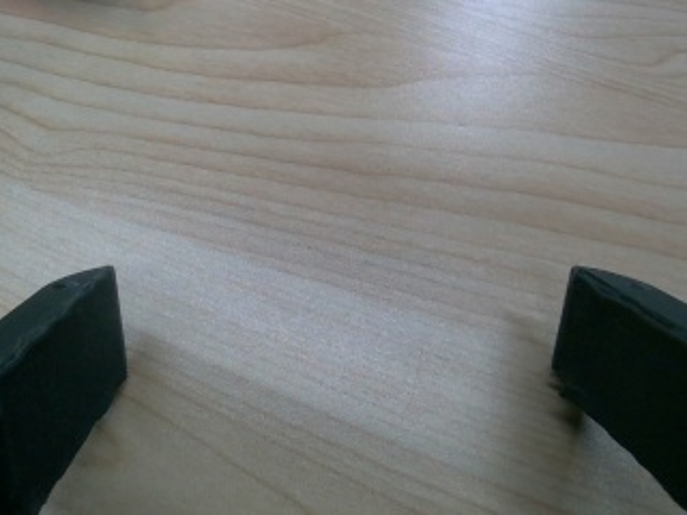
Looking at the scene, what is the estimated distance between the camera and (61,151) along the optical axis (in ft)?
0.387

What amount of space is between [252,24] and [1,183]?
0.287 ft

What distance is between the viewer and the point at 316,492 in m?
0.087

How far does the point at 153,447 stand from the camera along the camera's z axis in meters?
0.088

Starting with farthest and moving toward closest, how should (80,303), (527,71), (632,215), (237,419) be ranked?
(527,71) > (632,215) > (237,419) > (80,303)

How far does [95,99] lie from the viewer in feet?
0.416

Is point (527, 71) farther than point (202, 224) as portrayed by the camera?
Yes

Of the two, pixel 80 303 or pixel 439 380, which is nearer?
pixel 80 303

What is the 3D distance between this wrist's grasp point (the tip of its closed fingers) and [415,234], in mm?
23

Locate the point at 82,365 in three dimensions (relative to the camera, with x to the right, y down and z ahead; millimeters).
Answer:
(-40, 17, 68)

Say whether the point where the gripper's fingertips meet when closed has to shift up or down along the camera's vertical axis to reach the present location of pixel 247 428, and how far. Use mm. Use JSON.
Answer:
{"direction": "down", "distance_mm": 27}

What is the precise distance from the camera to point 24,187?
11.2cm

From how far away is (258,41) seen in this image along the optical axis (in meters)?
0.142

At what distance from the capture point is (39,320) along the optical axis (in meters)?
0.062

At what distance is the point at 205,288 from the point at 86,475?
0.142 feet

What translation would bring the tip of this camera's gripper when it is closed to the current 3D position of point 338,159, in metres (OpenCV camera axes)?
(0.000, -0.032, 0.011)

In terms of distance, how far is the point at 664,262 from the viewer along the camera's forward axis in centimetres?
11.7

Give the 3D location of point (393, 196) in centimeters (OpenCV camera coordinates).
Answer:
(1.2, -1.5, 11.9)

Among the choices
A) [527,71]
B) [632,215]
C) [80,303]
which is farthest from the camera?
[527,71]

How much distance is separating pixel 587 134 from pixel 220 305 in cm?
10.9

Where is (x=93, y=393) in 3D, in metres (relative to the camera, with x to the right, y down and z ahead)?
(-0.040, 0.022, 0.071)

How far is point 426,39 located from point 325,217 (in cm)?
7.3

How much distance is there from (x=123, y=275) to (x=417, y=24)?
4.64 inches

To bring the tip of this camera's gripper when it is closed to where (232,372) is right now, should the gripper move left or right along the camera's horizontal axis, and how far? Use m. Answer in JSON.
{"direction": "left", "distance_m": 0.021}

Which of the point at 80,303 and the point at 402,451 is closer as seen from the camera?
the point at 80,303

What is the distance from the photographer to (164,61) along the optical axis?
0.136 meters

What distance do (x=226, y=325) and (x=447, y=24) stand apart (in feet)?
0.388
